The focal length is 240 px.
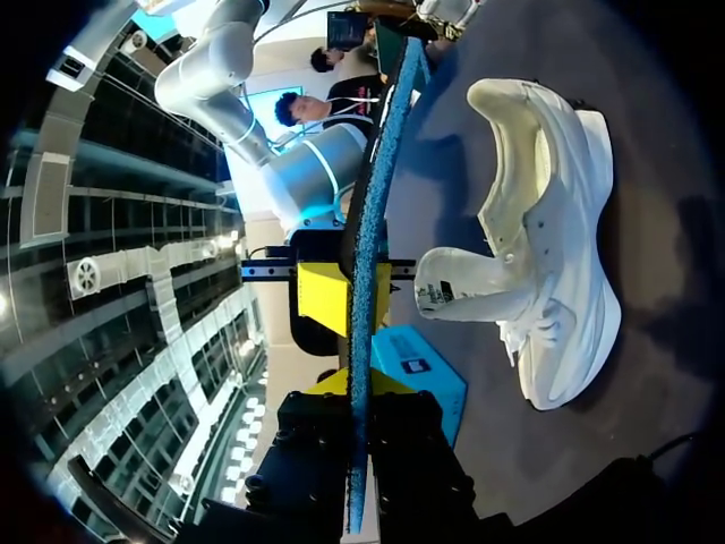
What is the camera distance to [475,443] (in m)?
0.323

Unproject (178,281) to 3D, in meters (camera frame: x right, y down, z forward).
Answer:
(-3.963, 0.093, 4.115)

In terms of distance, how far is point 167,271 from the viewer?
3578 millimetres

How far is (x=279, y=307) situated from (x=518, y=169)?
263.2cm

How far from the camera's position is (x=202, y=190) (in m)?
4.800

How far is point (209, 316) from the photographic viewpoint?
490.4cm

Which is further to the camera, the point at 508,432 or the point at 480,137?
the point at 480,137

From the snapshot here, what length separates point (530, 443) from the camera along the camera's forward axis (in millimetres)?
191

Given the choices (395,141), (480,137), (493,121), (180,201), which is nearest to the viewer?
(395,141)

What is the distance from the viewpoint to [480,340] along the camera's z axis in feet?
1.142

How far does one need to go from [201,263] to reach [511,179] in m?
6.280

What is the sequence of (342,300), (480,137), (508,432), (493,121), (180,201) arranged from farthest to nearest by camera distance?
1. (180,201)
2. (480,137)
3. (508,432)
4. (493,121)
5. (342,300)

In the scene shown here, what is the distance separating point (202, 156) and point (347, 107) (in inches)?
214.64

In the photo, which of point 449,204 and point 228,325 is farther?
point 228,325

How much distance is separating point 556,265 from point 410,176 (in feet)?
1.954

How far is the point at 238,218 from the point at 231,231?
17.62 inches

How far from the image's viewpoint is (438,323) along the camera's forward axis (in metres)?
0.523

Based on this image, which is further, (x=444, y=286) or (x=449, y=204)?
(x=449, y=204)

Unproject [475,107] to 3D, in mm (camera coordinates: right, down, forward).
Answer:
(88, -132, 135)

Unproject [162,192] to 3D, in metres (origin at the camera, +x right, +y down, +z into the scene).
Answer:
(-4.184, -1.801, 3.525)

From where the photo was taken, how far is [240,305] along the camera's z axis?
20.805 feet

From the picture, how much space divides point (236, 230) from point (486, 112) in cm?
710.2

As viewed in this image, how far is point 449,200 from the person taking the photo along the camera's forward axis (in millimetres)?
430
